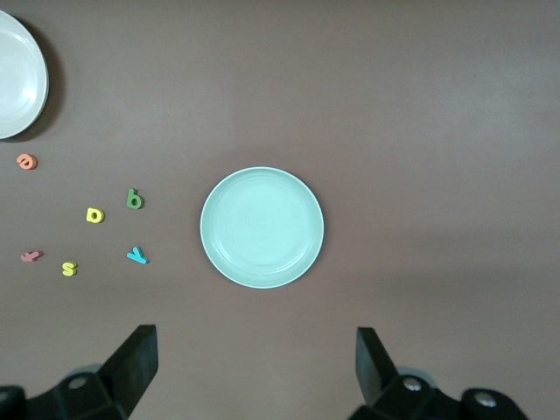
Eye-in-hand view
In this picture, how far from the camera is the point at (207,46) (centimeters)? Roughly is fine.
53 cm from the camera.

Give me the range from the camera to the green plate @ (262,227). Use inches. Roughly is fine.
Around 22 in.

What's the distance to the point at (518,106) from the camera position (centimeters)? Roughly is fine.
It's 52 cm away.

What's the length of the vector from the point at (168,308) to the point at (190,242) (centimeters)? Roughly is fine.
Approximately 13 cm.

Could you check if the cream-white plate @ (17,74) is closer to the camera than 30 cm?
no

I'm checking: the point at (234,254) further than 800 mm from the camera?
no

